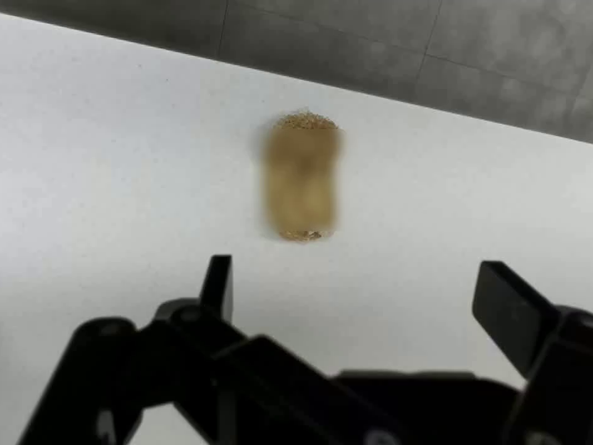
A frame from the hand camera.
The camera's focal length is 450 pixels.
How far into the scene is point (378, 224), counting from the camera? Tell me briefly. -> The distance from the camera to point (378, 224) is 50.5 cm.
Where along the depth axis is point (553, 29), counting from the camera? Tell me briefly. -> The camera is separated from point (553, 29) by 145.8 cm.
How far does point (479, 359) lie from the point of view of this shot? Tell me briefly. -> Point (479, 359) appears at a camera distance of 63.8 cm.
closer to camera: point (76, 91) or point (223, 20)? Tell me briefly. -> In the comparison between point (76, 91) and point (223, 20), the closer to the camera is point (76, 91).
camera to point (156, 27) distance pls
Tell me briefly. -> In this image, the depth of point (156, 27) is roughly 112.4 cm.
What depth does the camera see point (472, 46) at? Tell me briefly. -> The range from the camera to point (472, 46) is 140.6 cm.
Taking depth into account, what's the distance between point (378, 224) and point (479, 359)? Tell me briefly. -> Straight-line distance, point (378, 224) to point (479, 359): 27.9 cm.
